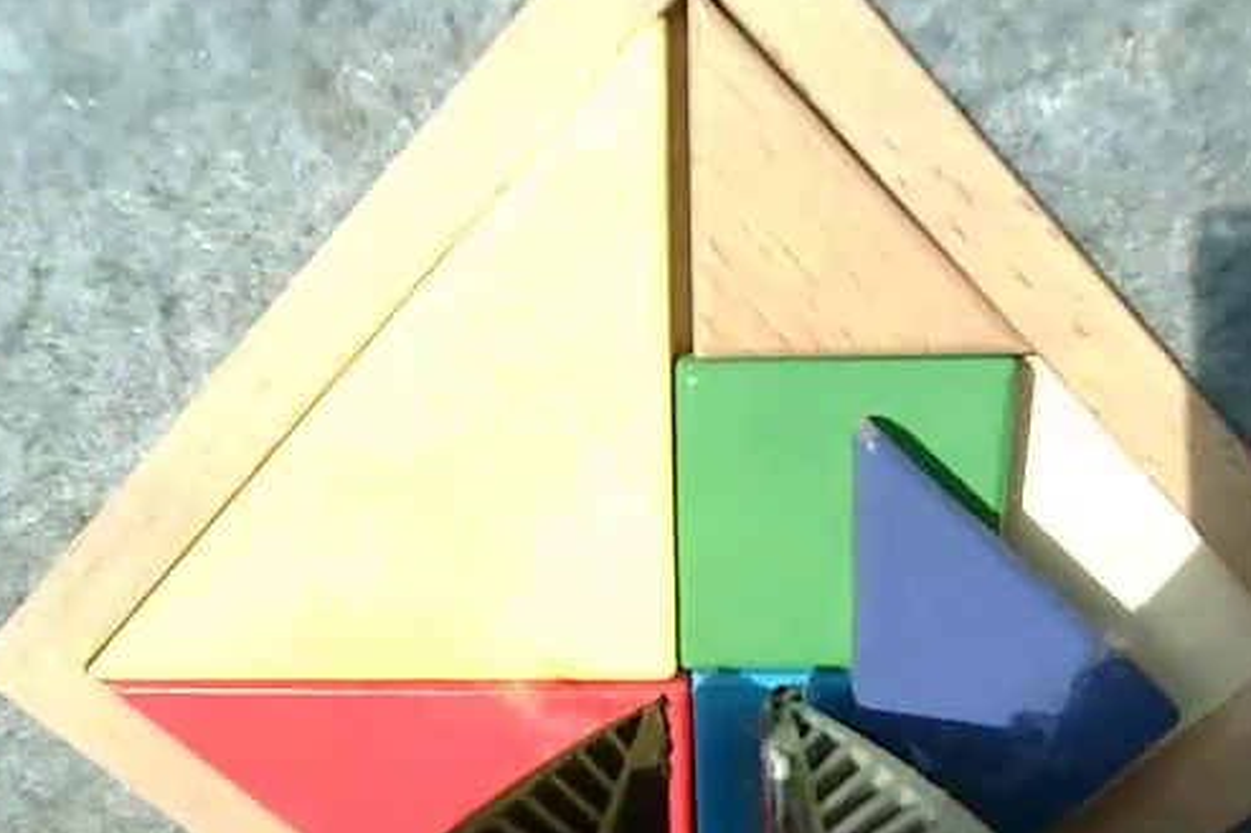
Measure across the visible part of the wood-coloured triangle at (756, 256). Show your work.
Real size ≈ 2.2 cm
Endpoints: (693, 315), (858, 164)
Apparent size = √((858 − 693)² + (315 − 164)²) = 224 px
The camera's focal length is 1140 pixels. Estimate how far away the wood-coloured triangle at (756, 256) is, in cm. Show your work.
Depth = focal length × real size / apparent size = 1140 × 2.2 / 224 = 11.2 cm
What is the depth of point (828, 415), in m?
0.120
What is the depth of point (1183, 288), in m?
0.123
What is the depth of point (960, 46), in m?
0.116
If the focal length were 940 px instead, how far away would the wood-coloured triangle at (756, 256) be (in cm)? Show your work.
Depth = focal length × real size / apparent size = 940 × 2.2 / 224 = 9.2 cm
